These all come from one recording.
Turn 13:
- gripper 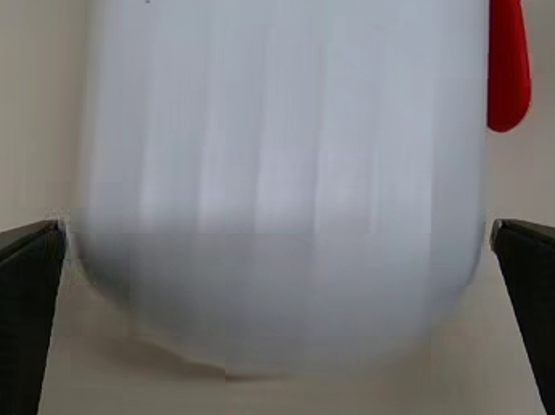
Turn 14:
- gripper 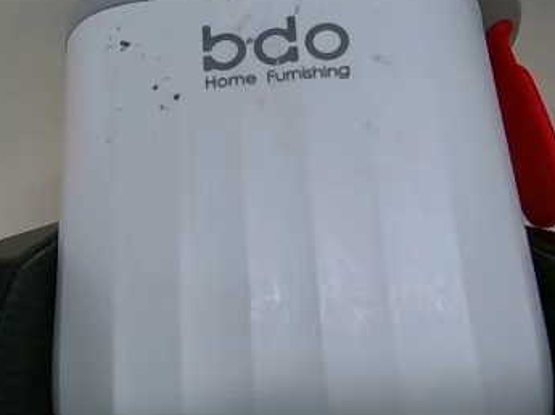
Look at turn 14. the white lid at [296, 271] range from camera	0.072 m.
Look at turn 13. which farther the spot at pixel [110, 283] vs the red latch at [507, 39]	The red latch at [507, 39].
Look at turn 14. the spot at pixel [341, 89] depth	0.080 m.
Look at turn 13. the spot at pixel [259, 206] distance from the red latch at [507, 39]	0.053 m.
